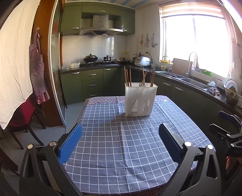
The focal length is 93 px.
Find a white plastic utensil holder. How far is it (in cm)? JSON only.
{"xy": [140, 100], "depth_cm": 41.2}
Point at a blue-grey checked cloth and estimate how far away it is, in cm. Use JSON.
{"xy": [121, 143], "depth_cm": 30.7}
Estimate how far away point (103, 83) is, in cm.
194.8
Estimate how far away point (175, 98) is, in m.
0.944
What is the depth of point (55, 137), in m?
1.045
